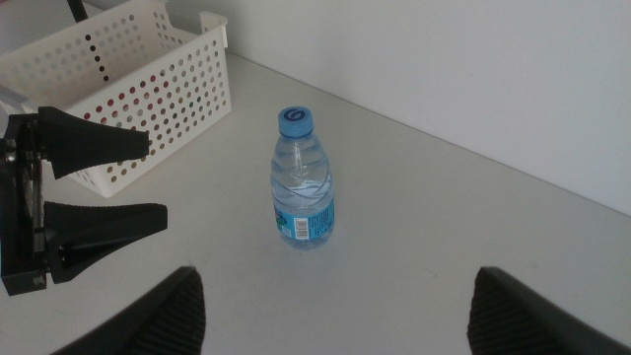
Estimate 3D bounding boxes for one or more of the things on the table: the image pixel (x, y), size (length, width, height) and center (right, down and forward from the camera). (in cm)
clear plastic water bottle: [301, 180]; [5.9, 4.0, 16.2]; [-1.4, 1.3, 44.9] cm

